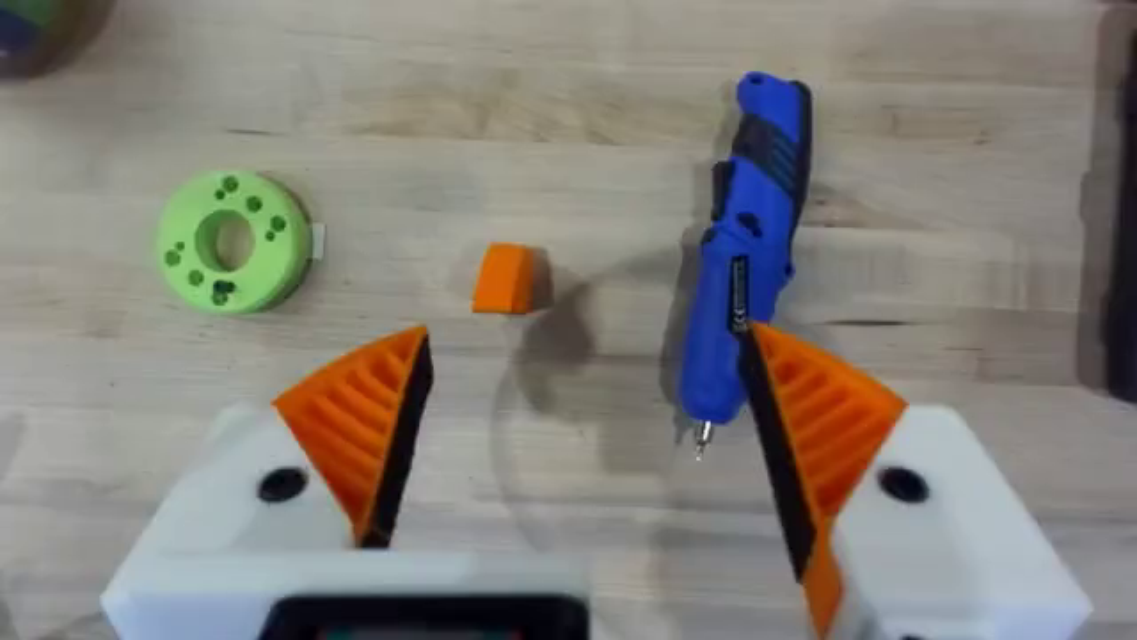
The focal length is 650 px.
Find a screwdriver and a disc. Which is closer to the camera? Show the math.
Screwdriver: pixel (747, 249), depth ≈ 36.5 cm
Disc: pixel (233, 240), depth ≈ 41.4 cm
Depths: 36.5 < 41.4
Closer to the camera: screwdriver
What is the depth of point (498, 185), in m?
0.41
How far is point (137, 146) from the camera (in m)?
0.42
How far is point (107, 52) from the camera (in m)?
0.42
